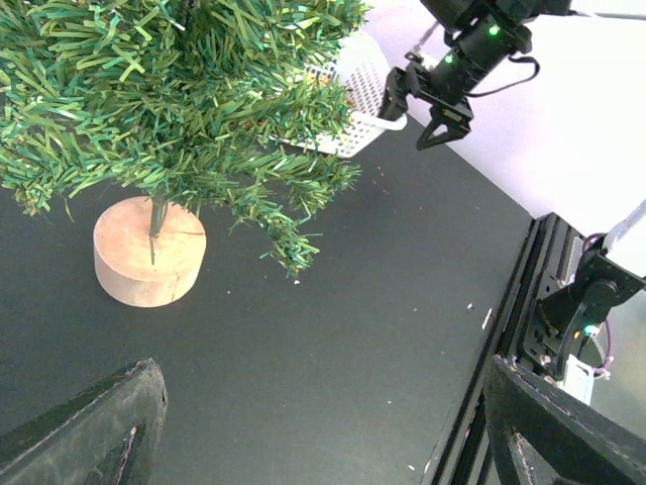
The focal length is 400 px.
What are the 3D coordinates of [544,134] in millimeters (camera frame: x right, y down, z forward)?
(421, -211, 752)

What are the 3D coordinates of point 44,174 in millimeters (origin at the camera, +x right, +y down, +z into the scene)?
(-125, -32, 175)

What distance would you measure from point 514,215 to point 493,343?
1.040 feet

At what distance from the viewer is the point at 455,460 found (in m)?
0.410

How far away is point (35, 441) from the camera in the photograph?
59mm

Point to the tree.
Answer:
(173, 91)

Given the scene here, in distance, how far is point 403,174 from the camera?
66.8cm

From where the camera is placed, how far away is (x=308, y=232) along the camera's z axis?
505 mm

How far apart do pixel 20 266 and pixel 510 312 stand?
593mm

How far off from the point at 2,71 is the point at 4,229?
0.258 meters

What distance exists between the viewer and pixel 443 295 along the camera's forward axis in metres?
0.539

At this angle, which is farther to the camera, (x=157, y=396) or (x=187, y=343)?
(x=187, y=343)

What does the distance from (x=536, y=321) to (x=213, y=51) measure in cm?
56.0

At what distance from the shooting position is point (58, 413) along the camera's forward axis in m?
0.066

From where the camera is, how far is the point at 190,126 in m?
0.246

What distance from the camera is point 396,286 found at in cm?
51.3

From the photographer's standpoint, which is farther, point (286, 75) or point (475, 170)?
point (475, 170)
